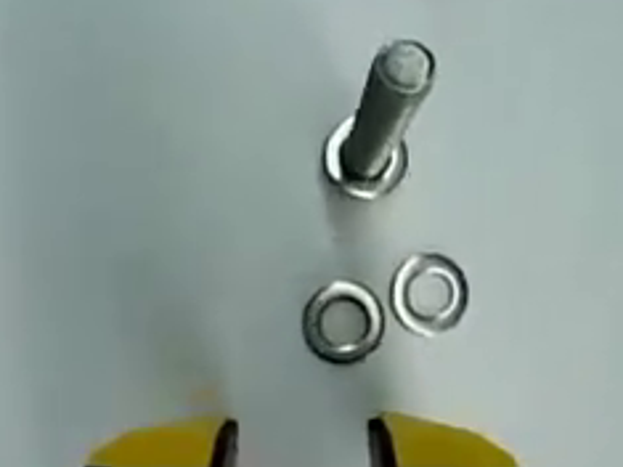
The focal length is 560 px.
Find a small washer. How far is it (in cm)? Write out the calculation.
Location: (340, 293)
Edge pixels: (343, 279), (343, 362)
Apparent span = 362 - 279 = 83 px
True span ≈ 2.0 cm
Distance from the camera = focal length × true span / apparent span = 560 × 2.0 / 83 = 13.5 cm
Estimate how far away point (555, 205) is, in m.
0.133
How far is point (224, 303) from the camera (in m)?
0.131
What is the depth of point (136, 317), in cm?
13.1
